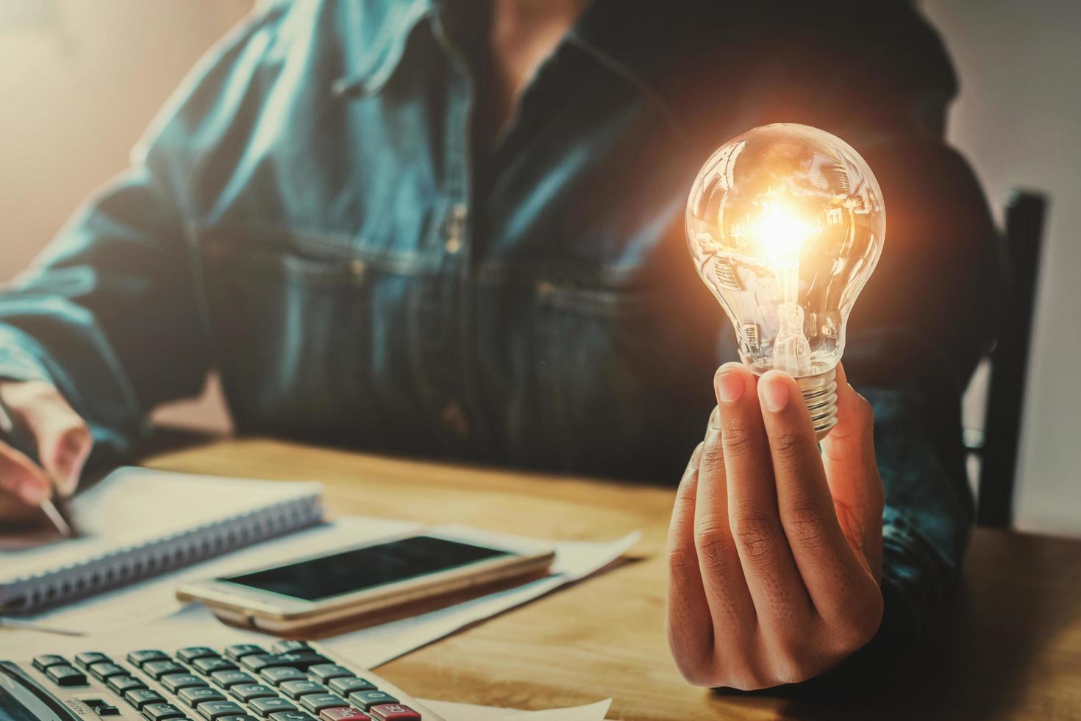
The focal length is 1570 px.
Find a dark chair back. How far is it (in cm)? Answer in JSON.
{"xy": [1009, 362], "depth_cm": 79.9}
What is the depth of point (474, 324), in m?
0.850
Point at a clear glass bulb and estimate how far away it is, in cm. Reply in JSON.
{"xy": [788, 249], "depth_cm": 50.0}
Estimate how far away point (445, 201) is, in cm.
86.9
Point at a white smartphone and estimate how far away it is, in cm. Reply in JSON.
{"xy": [365, 580], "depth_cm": 59.6}
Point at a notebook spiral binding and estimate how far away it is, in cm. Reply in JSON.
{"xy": [160, 555], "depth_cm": 63.5}
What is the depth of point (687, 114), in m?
0.812
